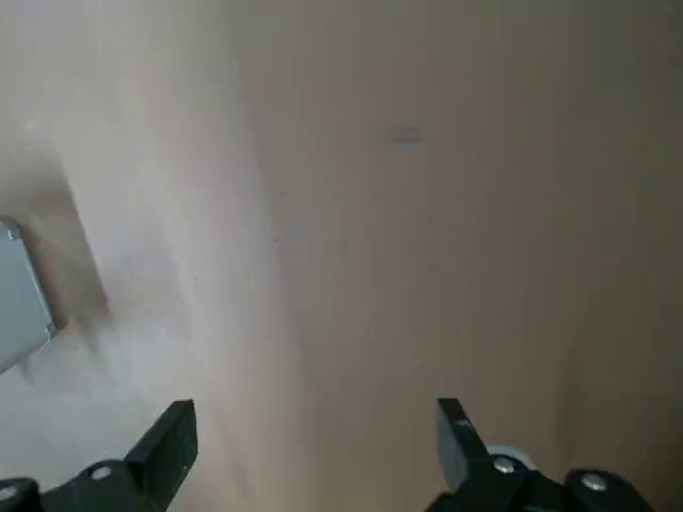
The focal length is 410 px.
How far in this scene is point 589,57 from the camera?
1.481 feet

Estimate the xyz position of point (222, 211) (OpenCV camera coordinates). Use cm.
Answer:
(-14.6, -5.6, 50.0)

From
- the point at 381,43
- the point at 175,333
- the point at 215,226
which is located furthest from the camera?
the point at 175,333

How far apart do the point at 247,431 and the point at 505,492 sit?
568mm

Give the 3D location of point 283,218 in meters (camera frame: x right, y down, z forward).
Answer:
(-0.072, -0.048, 0.502)

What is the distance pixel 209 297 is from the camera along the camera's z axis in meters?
0.53

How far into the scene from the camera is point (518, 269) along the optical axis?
0.52 meters

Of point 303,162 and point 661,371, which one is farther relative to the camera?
point 661,371

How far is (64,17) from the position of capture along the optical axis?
439mm

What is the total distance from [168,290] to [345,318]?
0.23 m

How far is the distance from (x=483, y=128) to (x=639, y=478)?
57.2 cm

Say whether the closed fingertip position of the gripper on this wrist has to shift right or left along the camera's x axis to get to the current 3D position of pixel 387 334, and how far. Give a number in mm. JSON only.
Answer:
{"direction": "right", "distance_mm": 68}

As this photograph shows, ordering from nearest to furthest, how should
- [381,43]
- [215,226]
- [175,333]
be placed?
[381,43], [215,226], [175,333]

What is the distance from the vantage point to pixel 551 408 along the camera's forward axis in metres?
0.58

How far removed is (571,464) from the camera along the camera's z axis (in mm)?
607

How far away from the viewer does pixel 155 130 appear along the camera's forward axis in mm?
472

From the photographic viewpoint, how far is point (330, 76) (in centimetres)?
45.6

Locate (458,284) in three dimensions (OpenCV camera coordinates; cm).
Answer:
(14.8, 3.4, 52.8)

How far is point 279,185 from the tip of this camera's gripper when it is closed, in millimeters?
370

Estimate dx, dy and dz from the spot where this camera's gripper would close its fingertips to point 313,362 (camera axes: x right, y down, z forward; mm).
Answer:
(-32, 86, 403)

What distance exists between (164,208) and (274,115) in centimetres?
17.4

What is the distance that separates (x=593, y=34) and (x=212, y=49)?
0.41 m

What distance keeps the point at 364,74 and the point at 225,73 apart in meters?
0.15

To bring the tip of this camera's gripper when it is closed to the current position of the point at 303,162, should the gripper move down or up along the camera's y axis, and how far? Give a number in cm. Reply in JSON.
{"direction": "up", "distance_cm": 16.6}

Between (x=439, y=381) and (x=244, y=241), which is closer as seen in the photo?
(x=244, y=241)

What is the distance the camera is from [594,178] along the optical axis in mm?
490

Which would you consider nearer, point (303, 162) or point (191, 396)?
point (303, 162)
